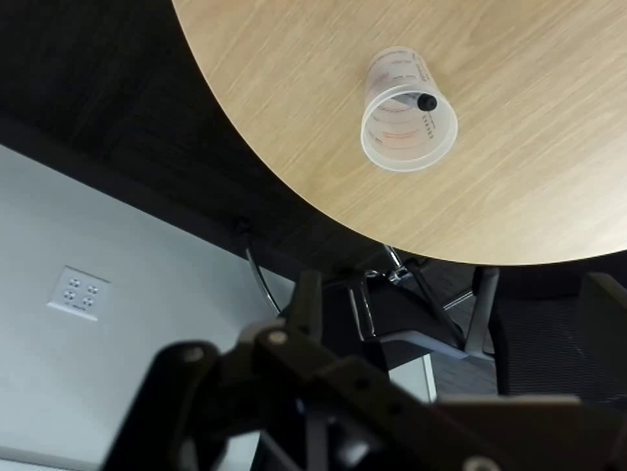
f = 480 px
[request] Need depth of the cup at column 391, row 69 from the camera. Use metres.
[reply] 0.456 m
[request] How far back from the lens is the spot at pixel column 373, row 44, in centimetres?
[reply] 49.4 cm
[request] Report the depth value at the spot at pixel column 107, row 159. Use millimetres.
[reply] 1459 mm
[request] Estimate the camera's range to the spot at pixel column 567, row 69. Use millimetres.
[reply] 510 mm
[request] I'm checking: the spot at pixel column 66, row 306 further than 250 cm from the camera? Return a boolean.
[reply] false
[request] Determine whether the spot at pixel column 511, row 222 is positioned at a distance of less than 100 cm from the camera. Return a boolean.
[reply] true
